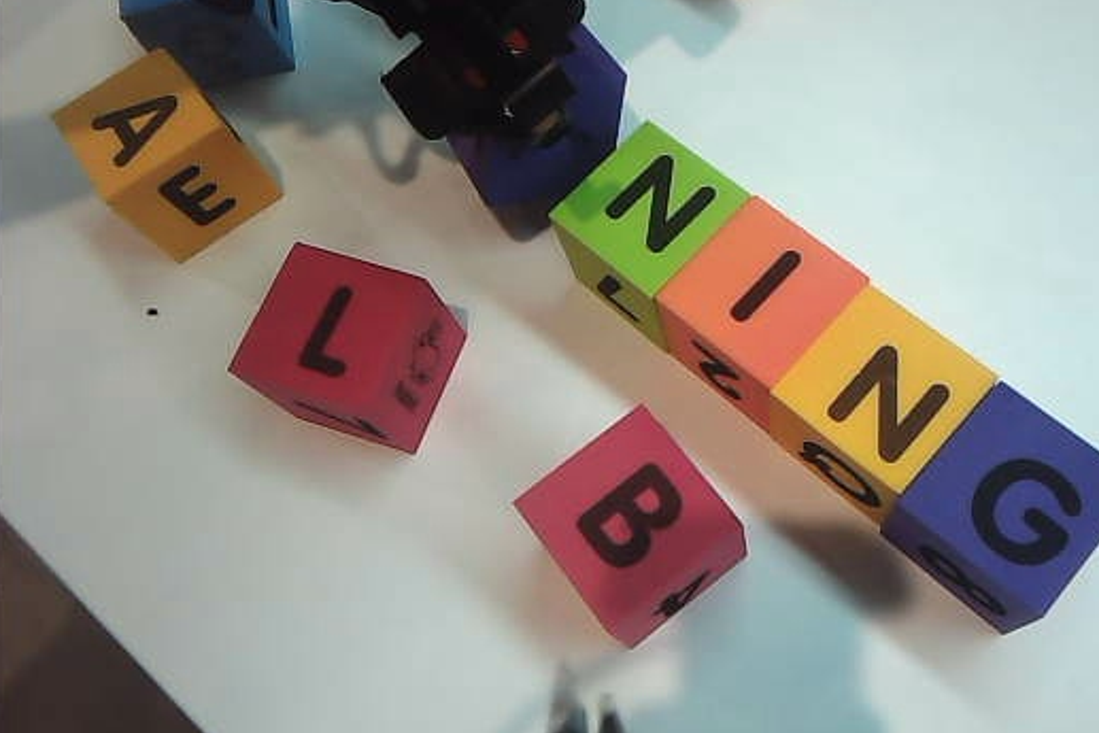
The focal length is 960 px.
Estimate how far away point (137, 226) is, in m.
0.368
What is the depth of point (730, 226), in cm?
32.4
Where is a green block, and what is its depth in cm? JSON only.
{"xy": [636, 219], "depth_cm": 32.8}
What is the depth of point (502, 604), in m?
0.335
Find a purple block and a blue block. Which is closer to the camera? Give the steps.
Purple block: pixel (1015, 502), depth ≈ 28.3 cm
Blue block: pixel (222, 49), depth ≈ 41.0 cm
Compare the depths: 28.3 < 41.0
Closer to the camera: purple block
